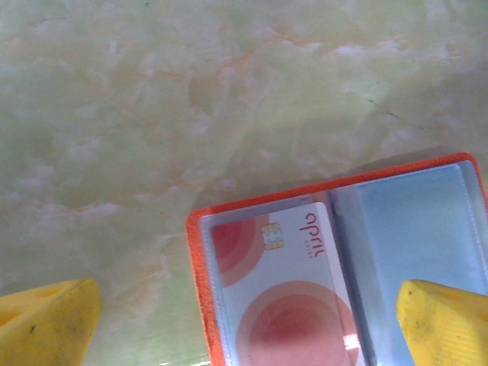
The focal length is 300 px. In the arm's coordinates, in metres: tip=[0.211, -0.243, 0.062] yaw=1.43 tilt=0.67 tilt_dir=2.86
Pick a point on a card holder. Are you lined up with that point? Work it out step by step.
Card holder: at (397, 228)
Going straight down, the gripper lands at: (238, 263)
Offset right in the image ~ 0.074 m
Offset up in the image ~ 0.017 m
Image right, in the arm's axes = (cos(yaw), sin(yaw)) = (cos(1.43), sin(1.43)) = (0.140, 0.990)
Image up, in the arm's axes = (-sin(yaw), cos(yaw)) = (-0.990, 0.140)
Move = offset right * image right + offset up * image up = 0.074 * (0.140, 0.990) + 0.017 * (-0.990, 0.140) = (-0.006, 0.076) m
New position = tip + move = (0.211, -0.243) + (-0.006, 0.076) = (0.205, -0.167) m
Distance to move = sqrt((-0.006)**2 + 0.076**2) = 0.076 m
Lined up (within 0.02 m)? 0.076 >= 0.02, so no
